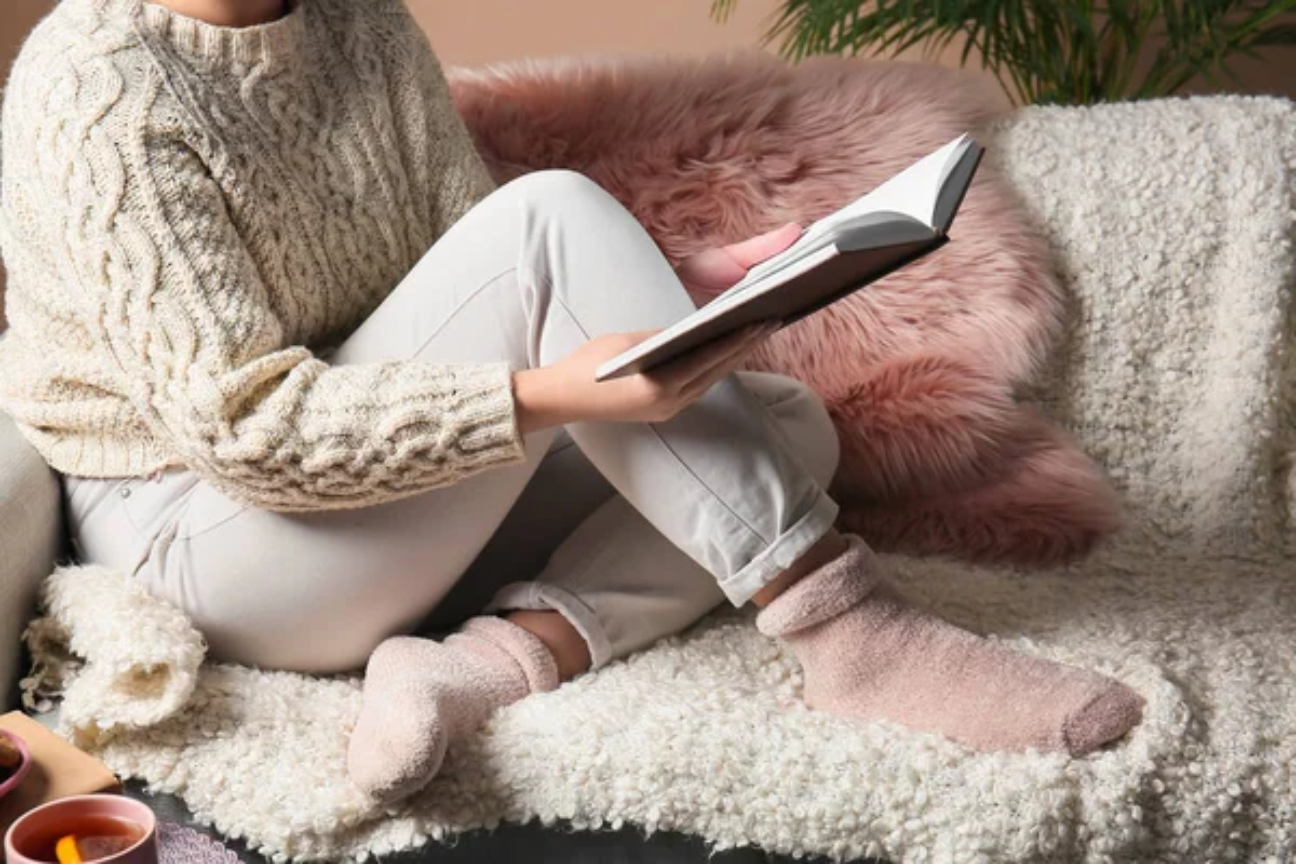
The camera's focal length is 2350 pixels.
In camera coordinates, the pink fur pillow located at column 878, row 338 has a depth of 1.94 metres.
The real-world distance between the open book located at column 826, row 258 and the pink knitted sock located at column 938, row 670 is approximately 0.37 metres.
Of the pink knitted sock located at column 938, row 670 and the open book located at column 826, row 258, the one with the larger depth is the pink knitted sock.
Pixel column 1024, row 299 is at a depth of 1.93 metres.
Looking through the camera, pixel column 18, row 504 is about 1.66 metres away.
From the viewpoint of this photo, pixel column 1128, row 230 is 1.96 metres away.
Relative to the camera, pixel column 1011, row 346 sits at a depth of 1.91 metres.
